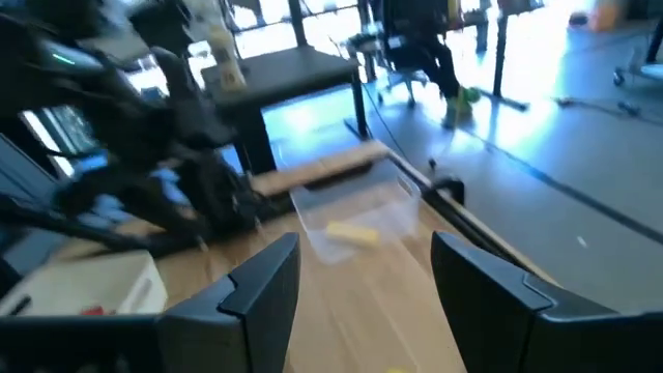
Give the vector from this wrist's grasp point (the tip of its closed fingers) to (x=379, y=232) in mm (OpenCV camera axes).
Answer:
(63, 61, 481)

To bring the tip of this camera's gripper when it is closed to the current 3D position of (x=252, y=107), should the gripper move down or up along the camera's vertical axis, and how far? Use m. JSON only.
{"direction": "up", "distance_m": 0.241}

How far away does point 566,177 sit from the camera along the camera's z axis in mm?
2056

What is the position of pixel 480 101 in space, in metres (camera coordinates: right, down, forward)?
(1.387, -0.840, 3.262)

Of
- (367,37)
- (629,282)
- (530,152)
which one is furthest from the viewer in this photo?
(367,37)

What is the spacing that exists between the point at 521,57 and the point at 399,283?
14.639 feet

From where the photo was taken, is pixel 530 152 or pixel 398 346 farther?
pixel 530 152

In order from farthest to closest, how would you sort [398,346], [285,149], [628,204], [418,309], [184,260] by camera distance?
[285,149] → [628,204] → [184,260] → [418,309] → [398,346]

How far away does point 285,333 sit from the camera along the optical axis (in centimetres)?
8.6

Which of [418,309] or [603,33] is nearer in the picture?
[418,309]

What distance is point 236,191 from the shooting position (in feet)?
2.080

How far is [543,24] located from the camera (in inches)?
166.64

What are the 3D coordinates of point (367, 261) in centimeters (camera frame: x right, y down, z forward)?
(4.7, 12.0, 54.1)

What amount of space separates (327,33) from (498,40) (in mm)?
1503

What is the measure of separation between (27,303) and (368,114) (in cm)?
310.4

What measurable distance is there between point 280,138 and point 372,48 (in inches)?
43.72

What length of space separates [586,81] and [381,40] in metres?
2.148

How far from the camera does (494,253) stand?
51.0cm

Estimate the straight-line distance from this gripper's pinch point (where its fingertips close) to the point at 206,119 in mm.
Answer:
330

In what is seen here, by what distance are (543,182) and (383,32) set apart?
153.4 centimetres

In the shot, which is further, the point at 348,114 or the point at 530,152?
the point at 348,114

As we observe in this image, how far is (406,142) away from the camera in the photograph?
2.763 m

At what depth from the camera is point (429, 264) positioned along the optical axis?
516mm

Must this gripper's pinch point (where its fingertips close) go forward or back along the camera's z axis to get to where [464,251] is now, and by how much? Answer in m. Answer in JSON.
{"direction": "back", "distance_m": 0.021}

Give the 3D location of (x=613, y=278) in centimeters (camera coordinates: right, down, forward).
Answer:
(118.4, 39.2, 142.6)

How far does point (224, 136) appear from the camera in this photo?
41.3cm

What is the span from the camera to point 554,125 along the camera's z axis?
2.623 meters
